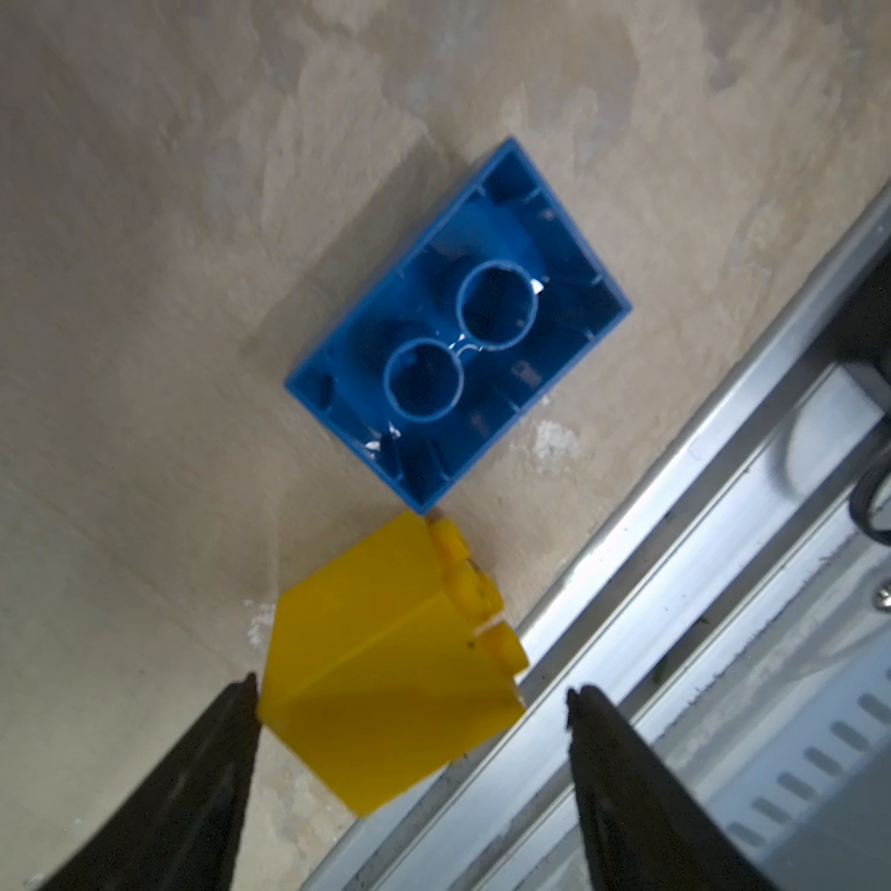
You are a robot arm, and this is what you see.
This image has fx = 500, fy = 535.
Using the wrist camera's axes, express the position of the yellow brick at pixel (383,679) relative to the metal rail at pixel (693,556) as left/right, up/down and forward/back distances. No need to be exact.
7 cm left, then 1 cm down, then 4 cm back.
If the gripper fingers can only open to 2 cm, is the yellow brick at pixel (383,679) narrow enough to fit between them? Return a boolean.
False
